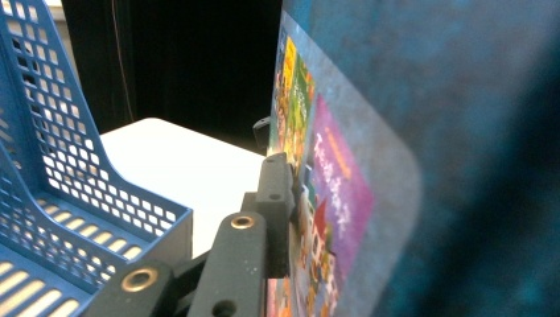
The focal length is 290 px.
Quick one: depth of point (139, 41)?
~139.5cm
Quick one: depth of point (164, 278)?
~6.9cm
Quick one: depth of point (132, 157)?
~52.6cm
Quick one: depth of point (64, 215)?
~38.2cm
